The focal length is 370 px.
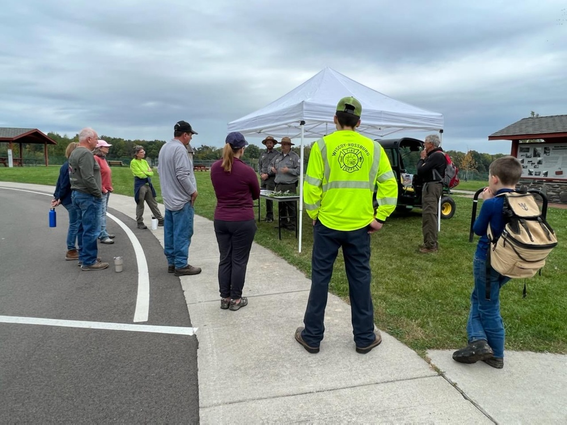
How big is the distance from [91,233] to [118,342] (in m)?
2.58

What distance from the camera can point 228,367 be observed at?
2963mm

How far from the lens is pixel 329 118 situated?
654cm

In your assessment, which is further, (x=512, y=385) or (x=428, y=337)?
(x=428, y=337)

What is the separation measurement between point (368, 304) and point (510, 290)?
103 inches

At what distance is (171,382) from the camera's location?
2758 mm

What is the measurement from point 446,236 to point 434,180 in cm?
206

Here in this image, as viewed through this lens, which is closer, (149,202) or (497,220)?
(497,220)

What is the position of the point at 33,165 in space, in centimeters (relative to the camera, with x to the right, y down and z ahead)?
(-2862, -543, 4191)

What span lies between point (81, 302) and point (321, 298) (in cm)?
300

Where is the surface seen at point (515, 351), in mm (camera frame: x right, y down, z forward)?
(2048, 1228, 3227)

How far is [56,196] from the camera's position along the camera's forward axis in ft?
19.4

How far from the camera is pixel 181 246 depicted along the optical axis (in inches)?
205

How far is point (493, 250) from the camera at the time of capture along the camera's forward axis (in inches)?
108

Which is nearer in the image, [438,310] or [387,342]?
[387,342]

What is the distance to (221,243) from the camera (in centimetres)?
404

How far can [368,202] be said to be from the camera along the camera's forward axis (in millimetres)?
3016

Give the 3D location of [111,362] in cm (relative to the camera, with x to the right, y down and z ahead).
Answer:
(-143, 124, 304)

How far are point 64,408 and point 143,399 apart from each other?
0.50m

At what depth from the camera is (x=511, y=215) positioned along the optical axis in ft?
8.50

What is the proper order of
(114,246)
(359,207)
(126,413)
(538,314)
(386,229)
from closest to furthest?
(126,413)
(359,207)
(538,314)
(114,246)
(386,229)

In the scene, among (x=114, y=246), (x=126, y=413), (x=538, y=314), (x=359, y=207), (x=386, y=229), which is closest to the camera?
(x=126, y=413)

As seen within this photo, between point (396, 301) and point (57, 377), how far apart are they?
11.2 feet
